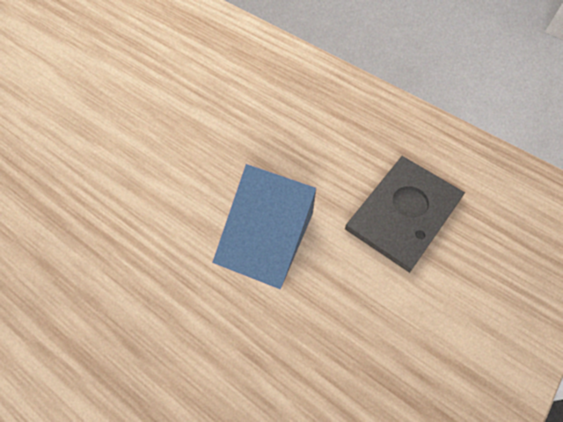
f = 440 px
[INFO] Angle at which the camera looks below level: 61 deg
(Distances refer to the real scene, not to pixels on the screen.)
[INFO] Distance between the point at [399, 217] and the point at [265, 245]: 5 inches
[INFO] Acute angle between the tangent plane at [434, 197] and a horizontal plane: 0 deg
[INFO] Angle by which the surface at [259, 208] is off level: 30 deg
